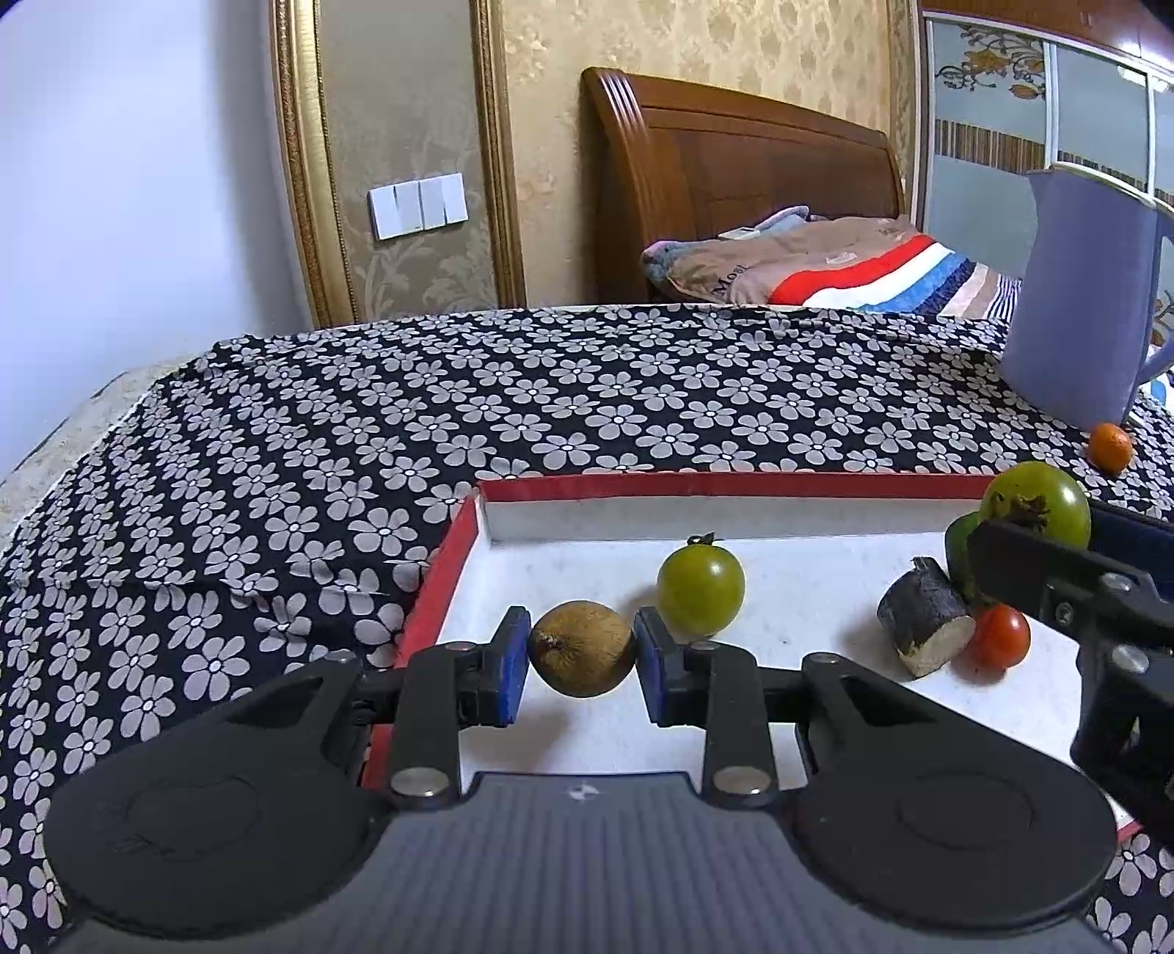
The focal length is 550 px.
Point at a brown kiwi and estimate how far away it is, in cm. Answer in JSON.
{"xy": [582, 648], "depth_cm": 13.8}
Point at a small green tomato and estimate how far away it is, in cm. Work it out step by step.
Position in the image: (701, 591)
Edge pixels: (669, 554), (728, 626)
Span in the image = sqrt((728 - 669)^2 + (626 - 554)^2) = 93 px
Actual span ≈ 3.6 cm
Distance from the camera = focal length * actual span / span in the image = 550 * 3.6 / 93 = 21.3 cm
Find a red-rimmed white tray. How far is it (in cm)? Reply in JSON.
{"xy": [734, 486], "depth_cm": 23.8}
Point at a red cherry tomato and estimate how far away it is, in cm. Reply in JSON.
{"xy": [1000, 635], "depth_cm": 16.9}
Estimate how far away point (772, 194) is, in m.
1.318
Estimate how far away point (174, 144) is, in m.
0.547
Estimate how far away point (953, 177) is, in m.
2.338
